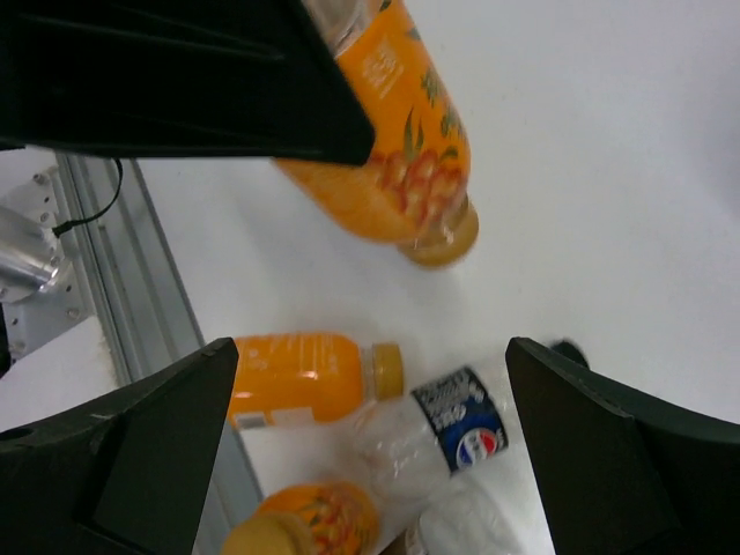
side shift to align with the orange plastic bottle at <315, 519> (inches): left by 1.2
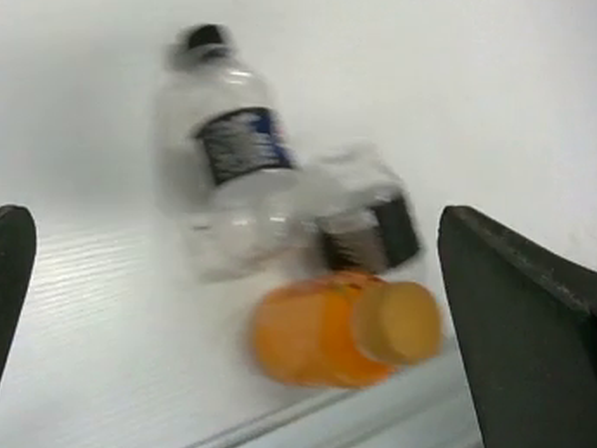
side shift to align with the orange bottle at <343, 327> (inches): right by 1.9
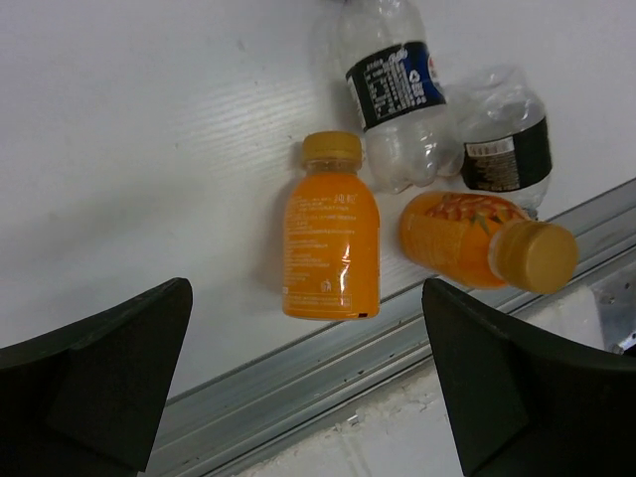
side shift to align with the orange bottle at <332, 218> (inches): right by 0.5
